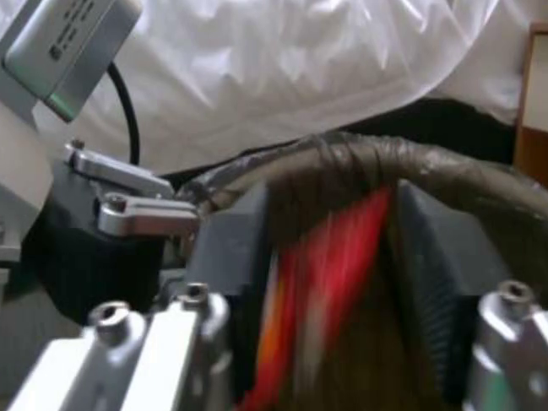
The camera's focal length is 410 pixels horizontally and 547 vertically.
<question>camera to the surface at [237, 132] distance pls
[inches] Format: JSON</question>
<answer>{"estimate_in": 25.1}</answer>
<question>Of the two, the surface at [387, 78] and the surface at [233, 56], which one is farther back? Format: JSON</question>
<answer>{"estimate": "surface at [387, 78]"}</answer>
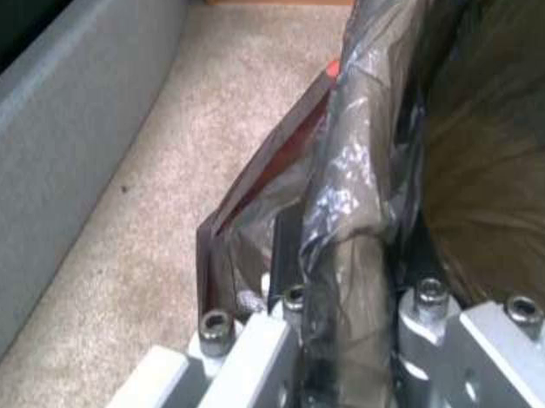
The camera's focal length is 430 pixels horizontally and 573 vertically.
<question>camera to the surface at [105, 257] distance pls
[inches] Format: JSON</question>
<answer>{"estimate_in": 24.2}</answer>
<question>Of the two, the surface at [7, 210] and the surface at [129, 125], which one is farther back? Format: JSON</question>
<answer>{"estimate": "surface at [129, 125]"}</answer>
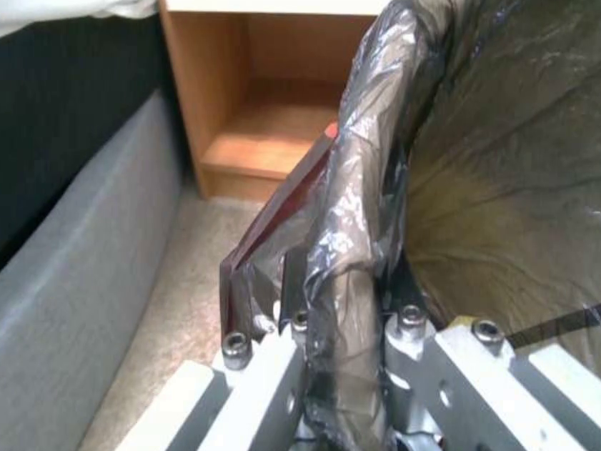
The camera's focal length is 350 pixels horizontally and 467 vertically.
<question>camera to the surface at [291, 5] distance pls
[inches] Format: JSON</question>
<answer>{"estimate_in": 18.4}</answer>
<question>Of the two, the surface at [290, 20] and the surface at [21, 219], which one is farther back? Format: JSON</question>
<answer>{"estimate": "surface at [290, 20]"}</answer>
